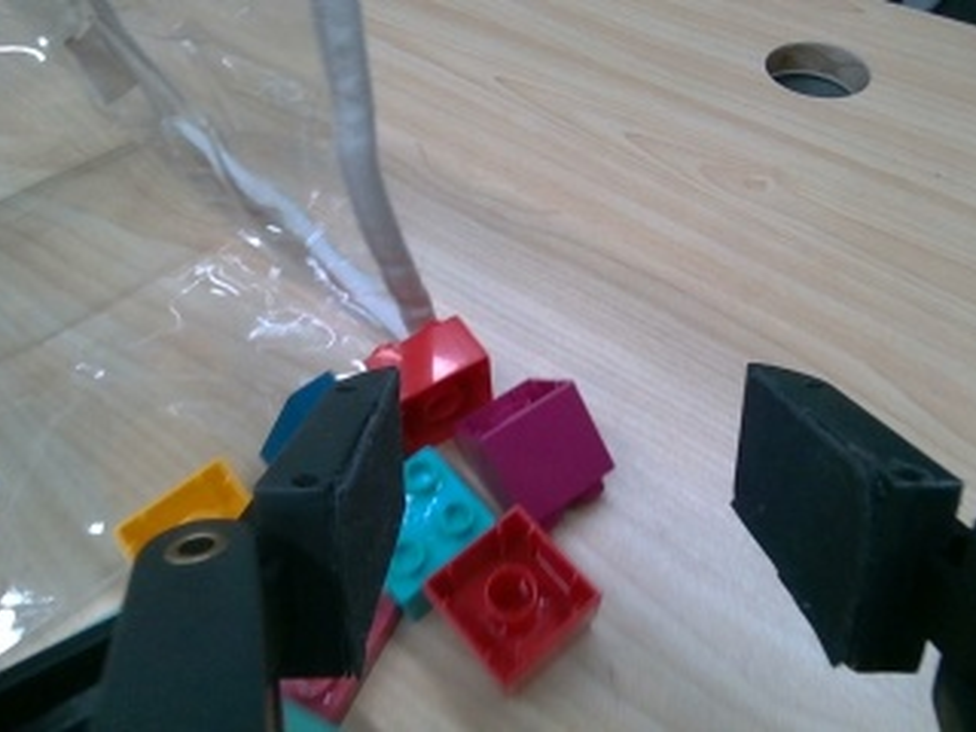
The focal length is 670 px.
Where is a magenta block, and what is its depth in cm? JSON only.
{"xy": [532, 443], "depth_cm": 17.7}
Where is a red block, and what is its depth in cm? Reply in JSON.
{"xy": [513, 596], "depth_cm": 16.4}
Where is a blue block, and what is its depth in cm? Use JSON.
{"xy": [446, 513], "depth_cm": 17.1}
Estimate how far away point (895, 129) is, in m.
0.292
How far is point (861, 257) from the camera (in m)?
0.248
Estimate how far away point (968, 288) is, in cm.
23.8
